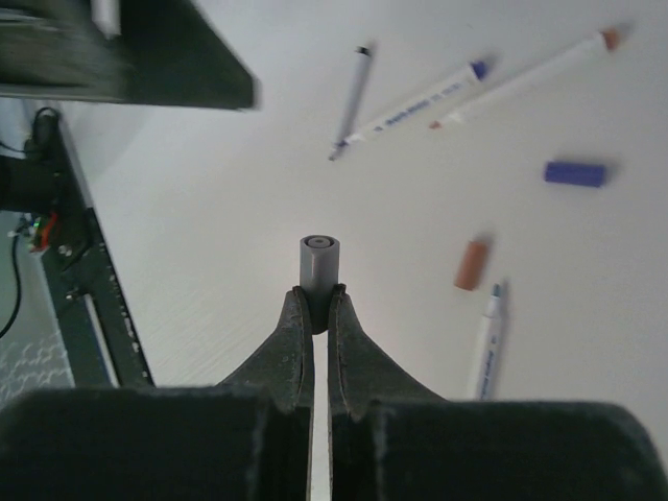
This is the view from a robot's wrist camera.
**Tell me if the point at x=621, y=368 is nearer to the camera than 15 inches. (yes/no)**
Yes.

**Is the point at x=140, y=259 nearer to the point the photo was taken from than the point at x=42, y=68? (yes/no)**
No.

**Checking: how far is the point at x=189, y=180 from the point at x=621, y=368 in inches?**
14.6 inches.

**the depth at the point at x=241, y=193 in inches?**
15.5 inches.

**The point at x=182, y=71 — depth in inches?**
7.8 inches.

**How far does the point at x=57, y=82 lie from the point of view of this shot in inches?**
5.3 inches.

